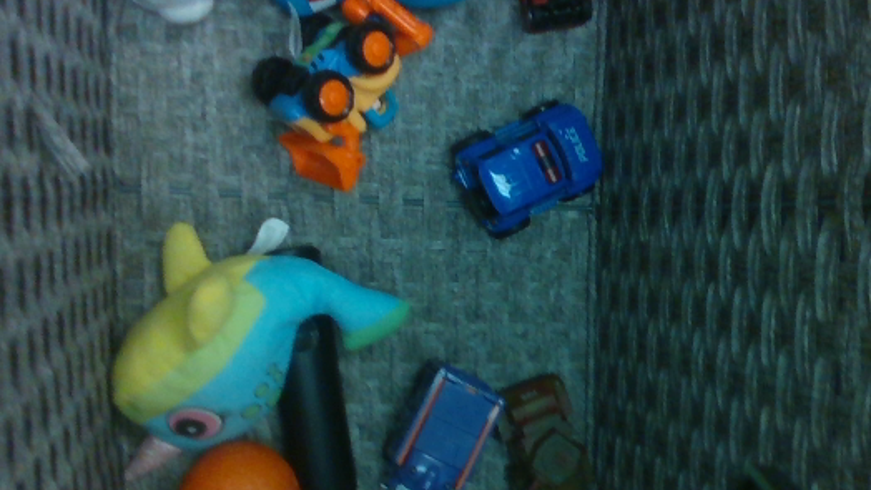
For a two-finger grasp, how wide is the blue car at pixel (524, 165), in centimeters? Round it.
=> Around 6 centimeters.
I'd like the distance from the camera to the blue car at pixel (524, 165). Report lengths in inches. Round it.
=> Around 24 inches.
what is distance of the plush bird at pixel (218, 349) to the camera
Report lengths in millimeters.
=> Around 538 millimeters.
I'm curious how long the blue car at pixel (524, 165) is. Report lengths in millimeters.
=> Around 85 millimeters.
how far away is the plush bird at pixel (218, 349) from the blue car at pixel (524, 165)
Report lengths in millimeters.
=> Around 205 millimeters.
